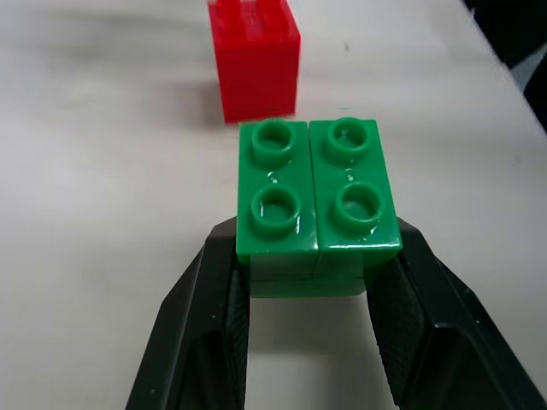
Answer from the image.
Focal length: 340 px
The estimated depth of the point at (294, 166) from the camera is 3.1 in.
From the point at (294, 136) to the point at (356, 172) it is 0.7 in.
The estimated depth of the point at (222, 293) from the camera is 2.5 in.
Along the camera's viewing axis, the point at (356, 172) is 3.0 in out.
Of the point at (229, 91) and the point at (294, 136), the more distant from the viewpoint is the point at (229, 91).
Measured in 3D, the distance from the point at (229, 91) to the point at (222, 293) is 3.5 in.
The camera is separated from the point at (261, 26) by 4.7 in.
